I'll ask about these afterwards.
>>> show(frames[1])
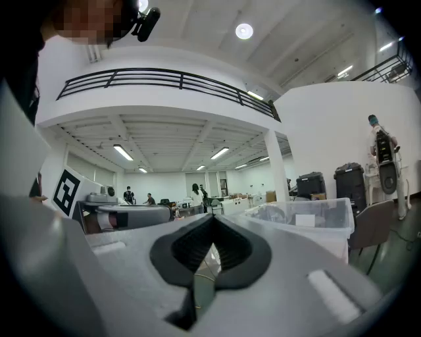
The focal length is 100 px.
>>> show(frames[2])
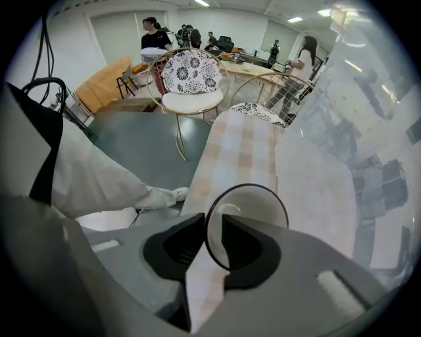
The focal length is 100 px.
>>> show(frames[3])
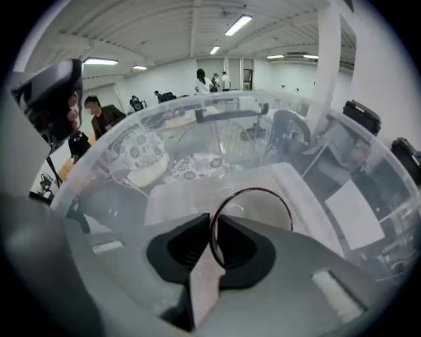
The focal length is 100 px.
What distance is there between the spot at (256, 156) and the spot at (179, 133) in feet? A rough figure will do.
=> approximately 1 foot
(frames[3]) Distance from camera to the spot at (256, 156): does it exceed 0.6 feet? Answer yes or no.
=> yes
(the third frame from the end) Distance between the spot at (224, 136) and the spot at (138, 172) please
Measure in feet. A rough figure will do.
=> approximately 17 feet
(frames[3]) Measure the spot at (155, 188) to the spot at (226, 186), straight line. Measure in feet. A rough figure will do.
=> approximately 1 foot
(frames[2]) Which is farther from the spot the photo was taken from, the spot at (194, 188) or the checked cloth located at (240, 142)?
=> the checked cloth located at (240, 142)
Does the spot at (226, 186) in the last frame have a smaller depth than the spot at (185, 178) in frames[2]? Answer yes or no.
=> yes
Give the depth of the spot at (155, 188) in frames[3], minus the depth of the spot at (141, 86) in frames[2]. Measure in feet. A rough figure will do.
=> -6 feet
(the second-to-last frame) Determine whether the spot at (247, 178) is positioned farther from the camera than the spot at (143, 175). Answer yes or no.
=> no
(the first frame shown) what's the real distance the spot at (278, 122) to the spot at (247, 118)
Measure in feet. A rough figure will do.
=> approximately 5 feet
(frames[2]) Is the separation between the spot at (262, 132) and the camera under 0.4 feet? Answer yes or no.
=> no
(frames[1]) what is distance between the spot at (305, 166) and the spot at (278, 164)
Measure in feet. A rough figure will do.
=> approximately 3 feet
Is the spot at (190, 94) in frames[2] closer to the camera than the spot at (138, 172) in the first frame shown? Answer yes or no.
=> yes
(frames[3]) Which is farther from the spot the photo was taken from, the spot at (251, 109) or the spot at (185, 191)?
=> the spot at (185, 191)
